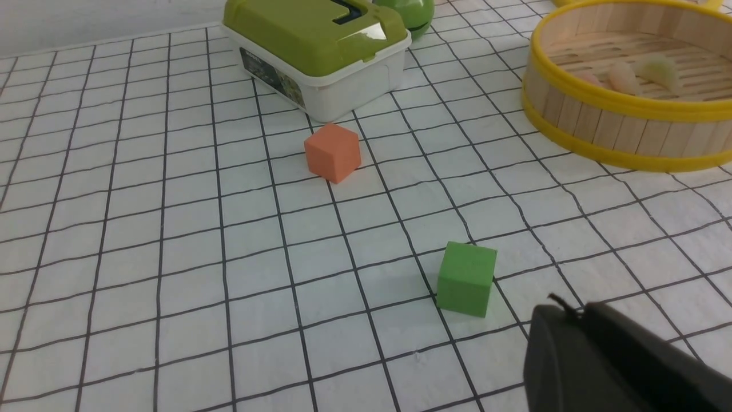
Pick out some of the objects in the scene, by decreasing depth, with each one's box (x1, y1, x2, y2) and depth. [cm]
1. orange cube: [304, 124, 361, 184], 44.5 cm
2. yellow round tray: [522, 0, 732, 172], 42.7 cm
3. green cube: [436, 241, 497, 318], 33.9 cm

